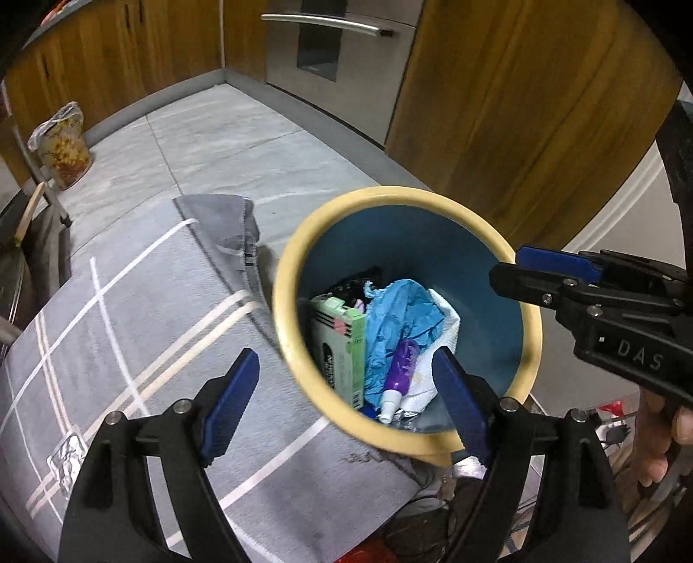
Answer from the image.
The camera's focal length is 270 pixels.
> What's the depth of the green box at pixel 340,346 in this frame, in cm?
27.5 cm.
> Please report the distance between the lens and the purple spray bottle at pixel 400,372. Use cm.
30.2 cm.
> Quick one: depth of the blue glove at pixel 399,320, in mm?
332 mm.
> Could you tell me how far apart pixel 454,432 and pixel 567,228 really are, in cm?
40.1 cm.
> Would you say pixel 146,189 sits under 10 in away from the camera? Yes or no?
No.
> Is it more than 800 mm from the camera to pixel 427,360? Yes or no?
No.
